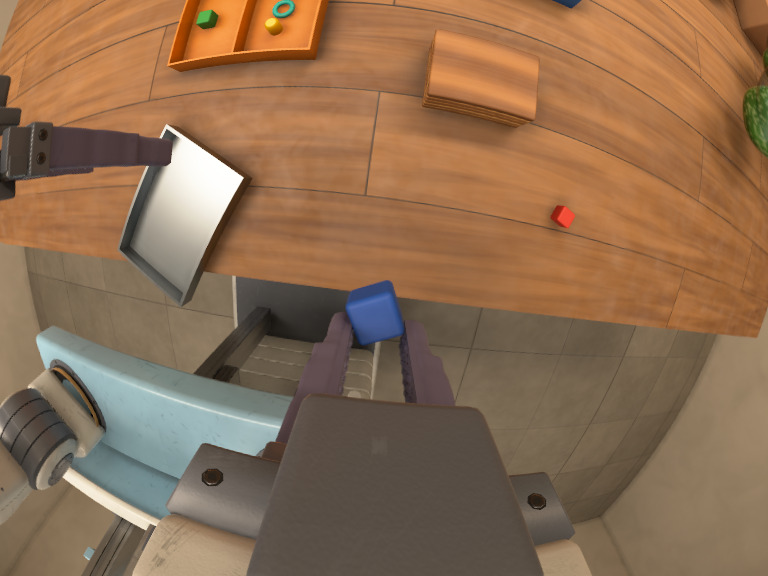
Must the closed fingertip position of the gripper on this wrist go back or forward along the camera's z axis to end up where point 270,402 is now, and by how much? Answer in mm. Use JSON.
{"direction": "forward", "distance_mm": 105}

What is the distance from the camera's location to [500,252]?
0.40 m

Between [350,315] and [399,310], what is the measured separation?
2.5cm

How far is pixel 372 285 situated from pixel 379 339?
29 millimetres

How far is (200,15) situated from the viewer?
258mm

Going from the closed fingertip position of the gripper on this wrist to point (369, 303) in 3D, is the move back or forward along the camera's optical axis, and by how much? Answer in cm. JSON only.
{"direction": "back", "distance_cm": 2.5}

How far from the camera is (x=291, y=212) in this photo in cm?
38.4

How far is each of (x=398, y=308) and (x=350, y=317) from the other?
24mm

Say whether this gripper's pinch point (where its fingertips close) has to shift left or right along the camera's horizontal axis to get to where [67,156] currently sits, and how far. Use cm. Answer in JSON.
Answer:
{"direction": "left", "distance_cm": 13.1}

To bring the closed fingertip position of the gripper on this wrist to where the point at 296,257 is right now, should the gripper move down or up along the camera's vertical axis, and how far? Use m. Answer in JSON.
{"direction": "up", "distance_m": 0.064}

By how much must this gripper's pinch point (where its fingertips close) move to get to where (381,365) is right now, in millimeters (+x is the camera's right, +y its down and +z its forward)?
(-8, 326, 1186)

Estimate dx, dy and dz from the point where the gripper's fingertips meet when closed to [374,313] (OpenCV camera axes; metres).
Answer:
(-0.001, -0.011, -0.023)

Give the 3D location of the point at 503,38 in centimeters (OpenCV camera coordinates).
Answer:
(16.5, -34.4, 30.2)

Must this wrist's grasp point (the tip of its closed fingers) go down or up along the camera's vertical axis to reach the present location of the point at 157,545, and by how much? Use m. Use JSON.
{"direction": "down", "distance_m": 0.019}

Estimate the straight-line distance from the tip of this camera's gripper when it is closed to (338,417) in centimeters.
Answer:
12.5

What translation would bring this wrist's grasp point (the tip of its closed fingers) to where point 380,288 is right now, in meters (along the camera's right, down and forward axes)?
(0.002, -0.023, -0.017)

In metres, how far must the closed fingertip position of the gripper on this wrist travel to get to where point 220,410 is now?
0.20

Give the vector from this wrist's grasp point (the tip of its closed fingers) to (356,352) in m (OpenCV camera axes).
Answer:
(-0.092, 0.201, 0.881)

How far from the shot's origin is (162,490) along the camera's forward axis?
27.5 cm

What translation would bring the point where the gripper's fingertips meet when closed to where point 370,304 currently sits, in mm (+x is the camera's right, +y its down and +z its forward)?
(-3, -16, -25)
